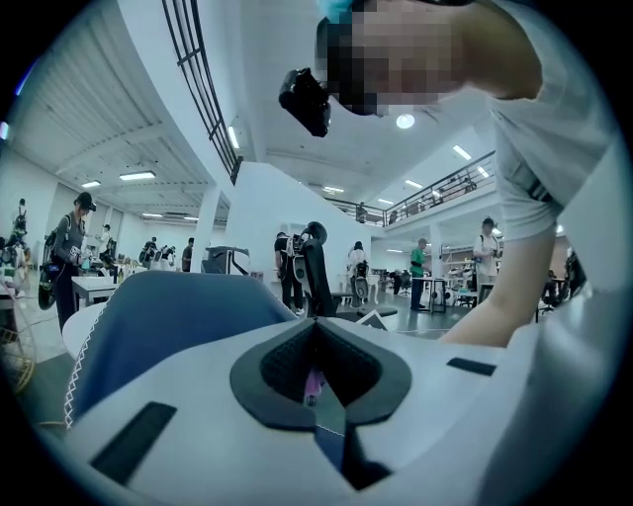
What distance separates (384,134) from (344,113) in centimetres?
144.6

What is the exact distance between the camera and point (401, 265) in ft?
22.166

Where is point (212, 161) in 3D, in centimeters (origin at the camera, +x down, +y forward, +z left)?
(-140.0, 185.3, 162.1)

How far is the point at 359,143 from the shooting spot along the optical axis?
14.295 ft

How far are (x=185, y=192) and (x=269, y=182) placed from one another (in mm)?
1915

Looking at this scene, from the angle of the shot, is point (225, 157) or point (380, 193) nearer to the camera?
point (225, 157)

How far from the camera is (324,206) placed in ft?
11.453

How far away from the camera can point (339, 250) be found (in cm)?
342.6

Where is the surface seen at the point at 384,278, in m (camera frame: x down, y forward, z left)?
(1.260, 6.364, -3.121)

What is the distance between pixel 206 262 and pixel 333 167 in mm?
6064

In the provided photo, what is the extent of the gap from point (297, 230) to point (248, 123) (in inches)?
128.78

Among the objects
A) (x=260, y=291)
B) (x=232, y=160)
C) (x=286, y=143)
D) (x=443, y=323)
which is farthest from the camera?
(x=286, y=143)

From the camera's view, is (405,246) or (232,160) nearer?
(232,160)

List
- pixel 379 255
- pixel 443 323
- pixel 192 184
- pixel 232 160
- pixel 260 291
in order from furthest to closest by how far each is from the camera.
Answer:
pixel 379 255
pixel 232 160
pixel 192 184
pixel 443 323
pixel 260 291

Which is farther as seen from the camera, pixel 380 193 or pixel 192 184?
pixel 380 193

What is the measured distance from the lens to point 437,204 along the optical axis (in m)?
3.494

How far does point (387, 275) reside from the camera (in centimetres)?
639.4

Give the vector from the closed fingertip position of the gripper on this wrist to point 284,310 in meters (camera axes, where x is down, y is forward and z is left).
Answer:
(0.067, 0.172, 0.070)

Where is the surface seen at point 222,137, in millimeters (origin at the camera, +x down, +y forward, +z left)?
(-2133, 2132, 1763)

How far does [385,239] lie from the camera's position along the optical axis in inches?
215.18

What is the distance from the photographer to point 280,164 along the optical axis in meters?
5.916

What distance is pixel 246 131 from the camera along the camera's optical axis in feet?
10.862

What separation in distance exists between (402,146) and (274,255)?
5.323 m

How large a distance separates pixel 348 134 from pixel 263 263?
184.45 inches

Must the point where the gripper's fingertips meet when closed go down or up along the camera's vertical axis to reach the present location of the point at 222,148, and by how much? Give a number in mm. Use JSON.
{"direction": "up", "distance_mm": 2045}

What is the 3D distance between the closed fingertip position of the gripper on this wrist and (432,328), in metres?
2.469

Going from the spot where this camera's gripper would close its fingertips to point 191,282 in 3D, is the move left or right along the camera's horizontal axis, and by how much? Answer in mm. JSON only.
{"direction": "left", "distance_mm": 184}
